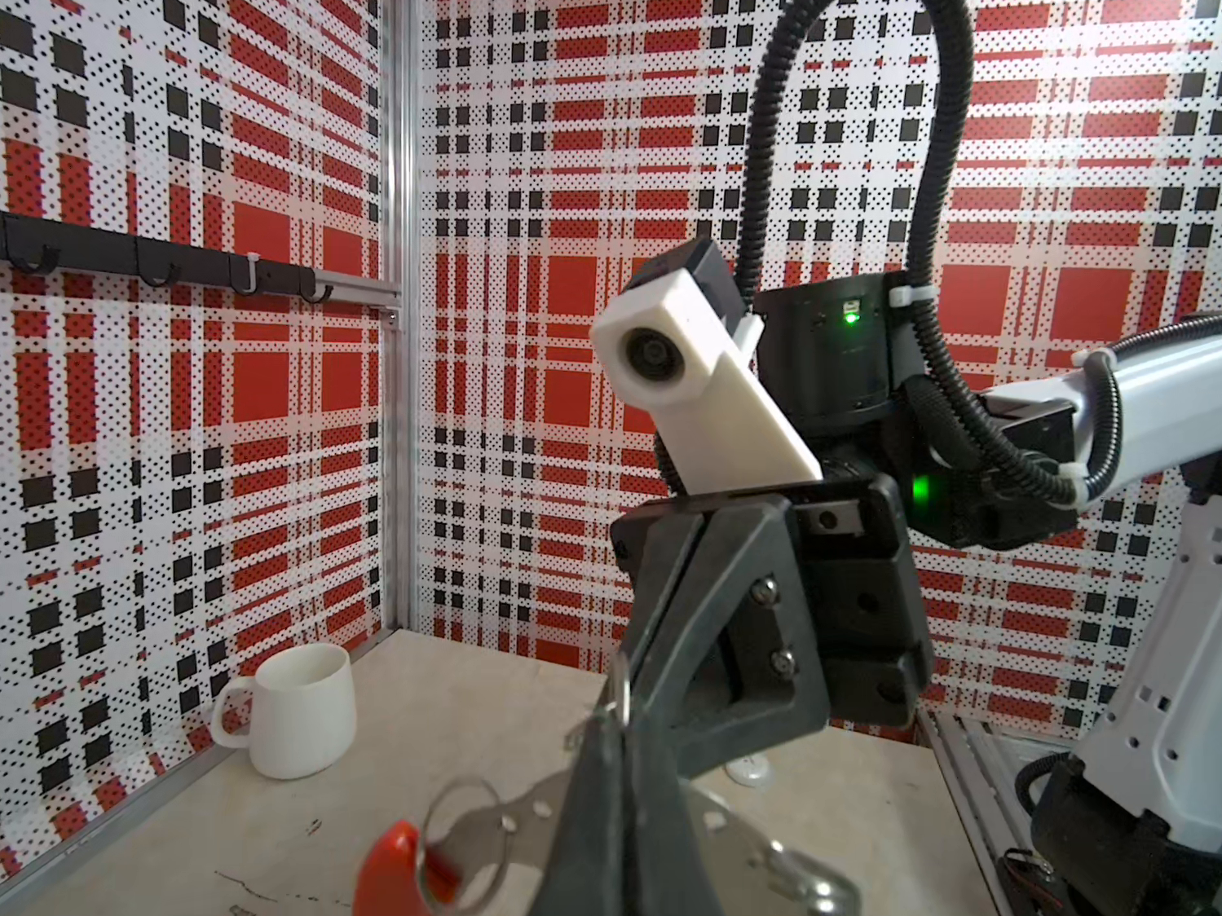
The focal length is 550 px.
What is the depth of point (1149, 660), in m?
0.36
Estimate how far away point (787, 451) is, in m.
0.18
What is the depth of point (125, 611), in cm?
51.0
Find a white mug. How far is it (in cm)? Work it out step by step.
Location: (304, 695)
Edge pixels: (210, 723), (355, 704)
Apparent size = √((355 - 210)² + (723 - 704)²) = 146 px
Physical size ≈ 14.1 cm
Distance from the camera = focal length · physical size / apparent size = 550 · 14.1 / 146 = 53.1 cm
